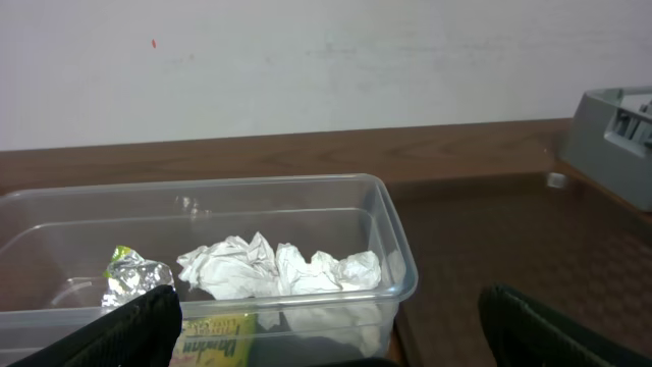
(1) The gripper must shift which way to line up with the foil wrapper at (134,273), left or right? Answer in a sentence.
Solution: With respect to the fingers, the foil wrapper at (134,273) is located on the left.
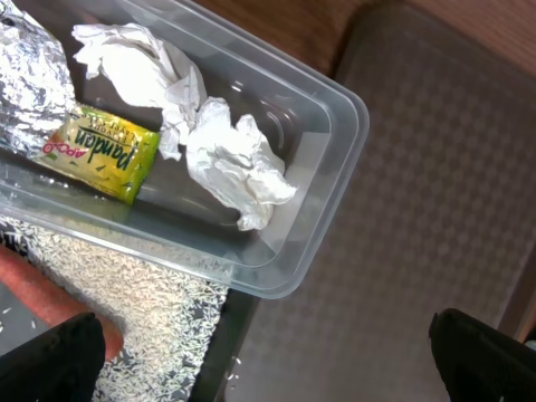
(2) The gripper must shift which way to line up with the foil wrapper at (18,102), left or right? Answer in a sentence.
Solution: With respect to the fingers, the foil wrapper at (18,102) is located on the left.
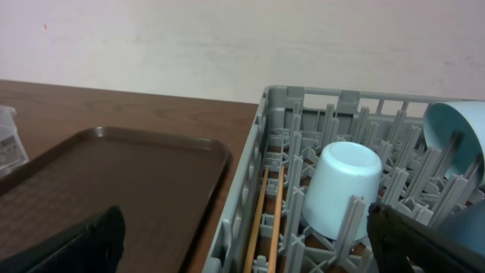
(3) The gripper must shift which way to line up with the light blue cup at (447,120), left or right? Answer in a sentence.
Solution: With respect to the fingers, the light blue cup at (447,120) is located on the right.
